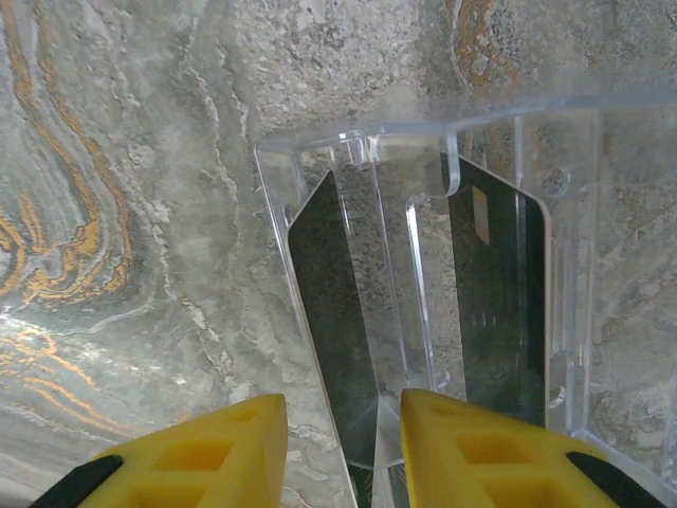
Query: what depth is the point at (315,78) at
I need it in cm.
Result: 11.4 centimetres
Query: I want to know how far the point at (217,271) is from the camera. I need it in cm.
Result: 12.3 centimetres
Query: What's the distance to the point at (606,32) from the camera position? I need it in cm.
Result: 13.5 centimetres
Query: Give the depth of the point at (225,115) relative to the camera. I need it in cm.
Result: 11.0 centimetres
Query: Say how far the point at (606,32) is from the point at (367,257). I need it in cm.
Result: 10.9 centimetres
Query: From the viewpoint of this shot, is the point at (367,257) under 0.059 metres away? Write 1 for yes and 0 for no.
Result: 0
